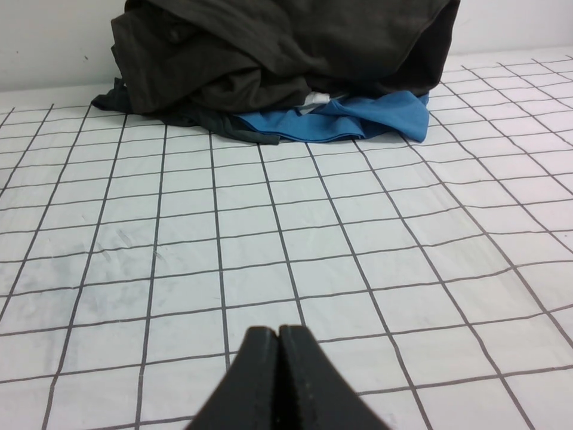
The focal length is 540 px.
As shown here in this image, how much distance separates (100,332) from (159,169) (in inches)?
8.58

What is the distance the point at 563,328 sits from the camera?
1.072 feet

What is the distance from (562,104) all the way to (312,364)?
620 millimetres

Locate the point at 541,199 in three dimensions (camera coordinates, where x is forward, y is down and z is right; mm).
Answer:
(449, -12, 205)

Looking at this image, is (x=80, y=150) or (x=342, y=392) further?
(x=80, y=150)

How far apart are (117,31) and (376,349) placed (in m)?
0.471

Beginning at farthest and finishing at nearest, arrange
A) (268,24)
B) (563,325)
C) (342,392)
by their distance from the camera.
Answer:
(268,24)
(563,325)
(342,392)

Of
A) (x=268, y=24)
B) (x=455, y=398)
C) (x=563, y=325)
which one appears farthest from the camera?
(x=268, y=24)

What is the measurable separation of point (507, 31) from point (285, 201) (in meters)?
0.526

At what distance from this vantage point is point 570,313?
1.108ft

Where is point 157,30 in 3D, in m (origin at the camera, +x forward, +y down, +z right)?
(0.592, -0.202, -0.142)

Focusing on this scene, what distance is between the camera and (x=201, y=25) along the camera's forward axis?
1.844 ft

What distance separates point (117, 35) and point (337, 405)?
0.606 m

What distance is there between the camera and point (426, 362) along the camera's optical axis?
0.308 meters

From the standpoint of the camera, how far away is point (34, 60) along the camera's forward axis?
0.732 metres

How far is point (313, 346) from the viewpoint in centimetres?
10.4

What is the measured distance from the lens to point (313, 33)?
1.860 ft

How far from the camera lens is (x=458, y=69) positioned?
2.415ft

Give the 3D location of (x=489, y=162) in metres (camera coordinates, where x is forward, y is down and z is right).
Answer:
(0.508, -0.048, 0.185)

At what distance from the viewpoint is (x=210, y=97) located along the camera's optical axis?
1.890 feet

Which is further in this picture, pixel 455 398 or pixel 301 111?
pixel 301 111

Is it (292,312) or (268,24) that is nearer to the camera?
(292,312)

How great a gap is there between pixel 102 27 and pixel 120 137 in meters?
0.220
